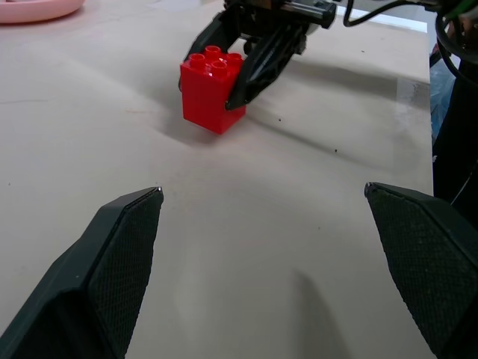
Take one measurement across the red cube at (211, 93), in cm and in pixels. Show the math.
Real span ≈ 5.4 cm
Edge pixels: (209, 46), (214, 132)
Span in pixels = √((214 - 209)² + (132 - 46)²) = 86 px
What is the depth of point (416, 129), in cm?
23.9
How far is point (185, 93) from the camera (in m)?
0.18
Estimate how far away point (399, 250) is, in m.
0.08
